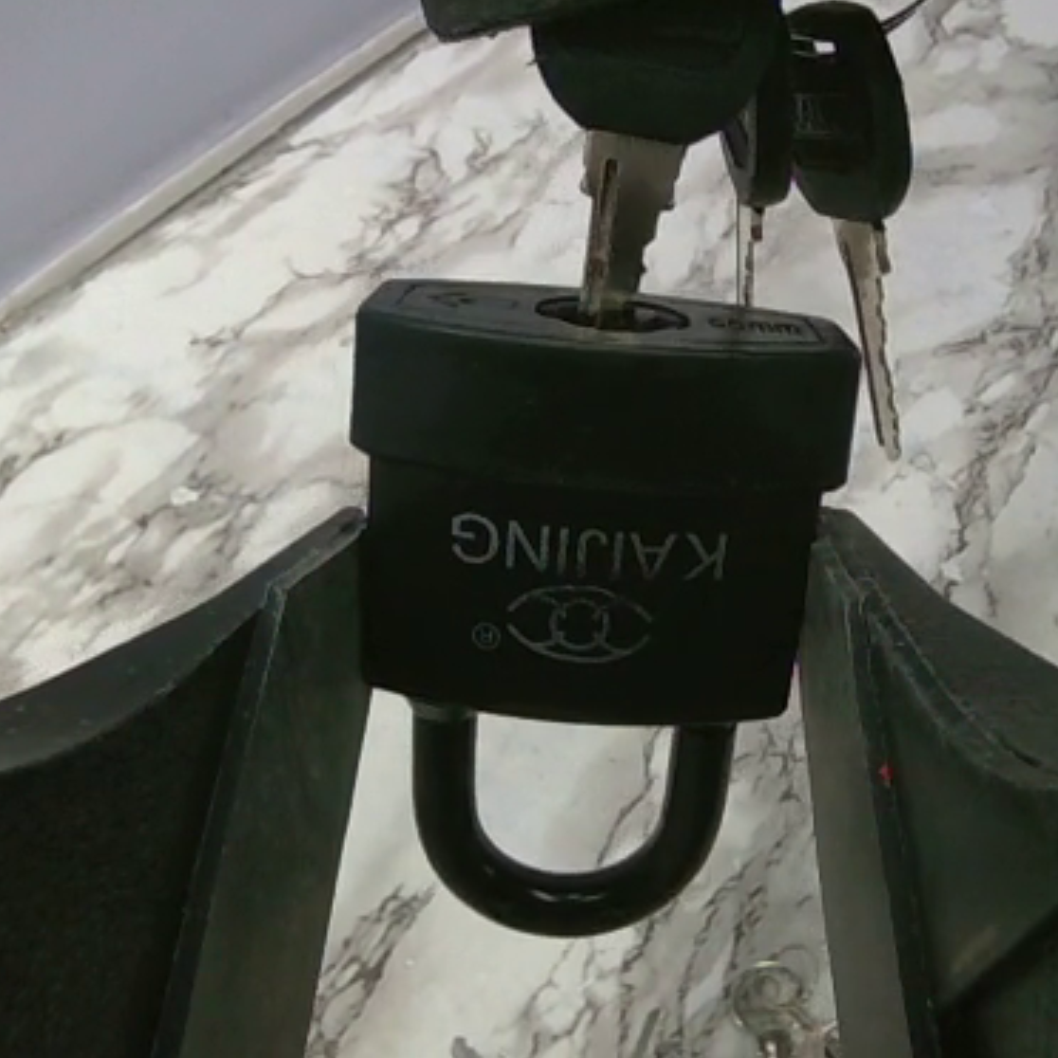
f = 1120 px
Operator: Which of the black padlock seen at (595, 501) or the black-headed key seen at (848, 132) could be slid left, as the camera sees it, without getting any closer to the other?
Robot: the black padlock
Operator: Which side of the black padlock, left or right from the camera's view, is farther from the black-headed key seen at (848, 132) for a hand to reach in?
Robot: left
